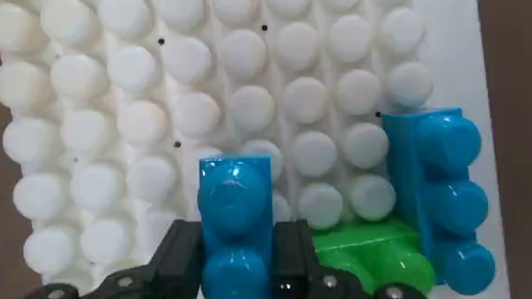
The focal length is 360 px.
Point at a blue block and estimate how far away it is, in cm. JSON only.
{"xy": [234, 245], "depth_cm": 12.6}
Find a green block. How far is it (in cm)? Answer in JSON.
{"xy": [370, 248], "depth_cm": 18.7}
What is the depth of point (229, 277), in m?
0.12
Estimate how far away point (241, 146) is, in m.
0.21
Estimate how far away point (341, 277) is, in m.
0.10
